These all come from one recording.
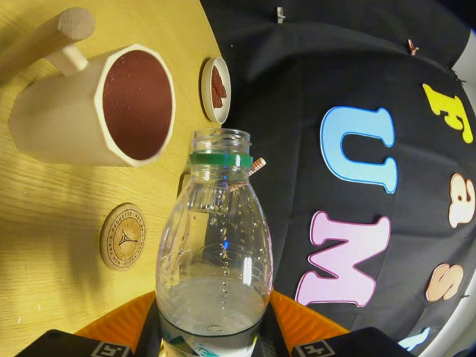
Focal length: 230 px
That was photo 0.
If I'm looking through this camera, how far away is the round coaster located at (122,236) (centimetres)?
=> about 23.2cm
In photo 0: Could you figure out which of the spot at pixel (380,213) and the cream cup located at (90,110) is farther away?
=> the spot at pixel (380,213)
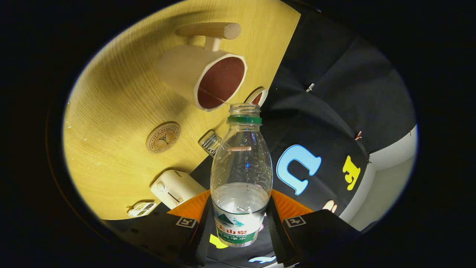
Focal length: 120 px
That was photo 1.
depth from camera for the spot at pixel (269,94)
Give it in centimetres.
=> about 88.4cm
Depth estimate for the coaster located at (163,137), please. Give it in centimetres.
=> about 22.4cm
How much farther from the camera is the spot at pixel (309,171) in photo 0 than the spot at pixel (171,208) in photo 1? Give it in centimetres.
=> 42.2cm
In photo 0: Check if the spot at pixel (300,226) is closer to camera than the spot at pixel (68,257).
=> no
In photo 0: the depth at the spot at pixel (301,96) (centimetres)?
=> about 74.4cm
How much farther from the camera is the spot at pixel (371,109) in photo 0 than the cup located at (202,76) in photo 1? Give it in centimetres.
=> 61.8cm
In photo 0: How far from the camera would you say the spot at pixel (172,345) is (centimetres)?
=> about 8.7cm
